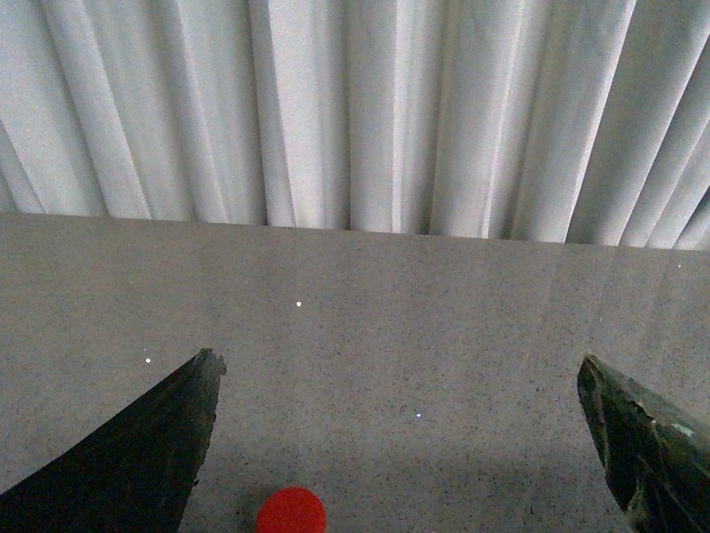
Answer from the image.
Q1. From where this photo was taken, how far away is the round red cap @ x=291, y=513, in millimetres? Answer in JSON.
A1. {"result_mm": 235}

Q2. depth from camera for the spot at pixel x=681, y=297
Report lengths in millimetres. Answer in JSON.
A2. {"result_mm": 544}

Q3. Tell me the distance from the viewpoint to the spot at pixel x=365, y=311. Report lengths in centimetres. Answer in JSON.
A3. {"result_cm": 52}

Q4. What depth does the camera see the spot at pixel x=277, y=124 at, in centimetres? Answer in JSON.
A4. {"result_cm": 61}

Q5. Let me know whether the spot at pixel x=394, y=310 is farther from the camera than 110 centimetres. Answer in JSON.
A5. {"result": false}

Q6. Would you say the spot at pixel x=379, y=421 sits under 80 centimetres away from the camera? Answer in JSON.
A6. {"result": true}

